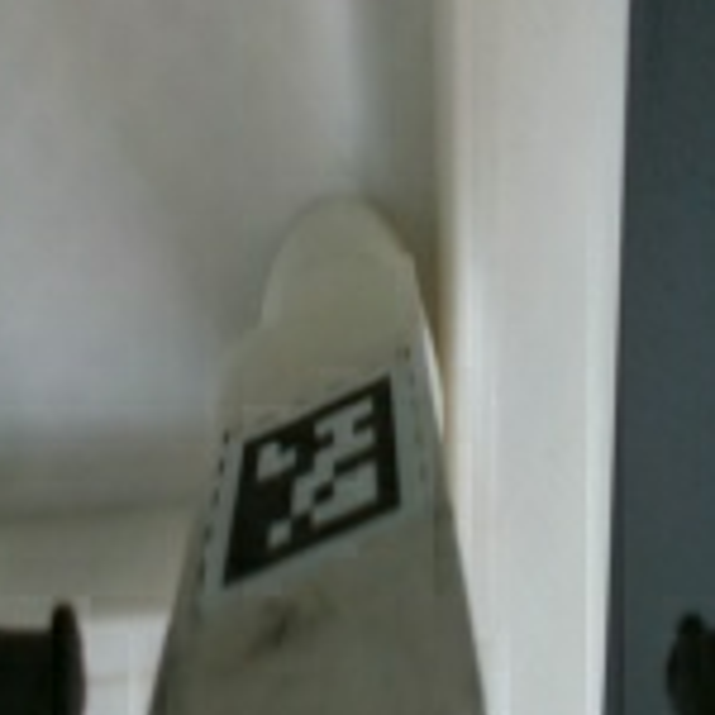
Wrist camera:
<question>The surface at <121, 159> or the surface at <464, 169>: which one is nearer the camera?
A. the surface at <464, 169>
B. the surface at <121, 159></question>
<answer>A.</answer>
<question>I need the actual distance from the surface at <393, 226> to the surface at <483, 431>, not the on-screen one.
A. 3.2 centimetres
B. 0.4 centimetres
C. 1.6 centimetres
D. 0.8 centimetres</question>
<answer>A.</answer>
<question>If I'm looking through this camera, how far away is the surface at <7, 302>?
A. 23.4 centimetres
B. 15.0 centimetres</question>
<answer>B.</answer>
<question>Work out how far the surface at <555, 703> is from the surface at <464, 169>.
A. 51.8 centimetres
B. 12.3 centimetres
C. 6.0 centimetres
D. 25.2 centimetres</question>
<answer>C.</answer>
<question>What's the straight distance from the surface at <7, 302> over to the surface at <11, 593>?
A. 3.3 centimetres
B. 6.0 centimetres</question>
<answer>A.</answer>
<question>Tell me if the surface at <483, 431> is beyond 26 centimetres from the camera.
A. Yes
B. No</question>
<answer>B.</answer>
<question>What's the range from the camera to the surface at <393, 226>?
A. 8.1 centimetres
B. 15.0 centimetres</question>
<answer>B.</answer>
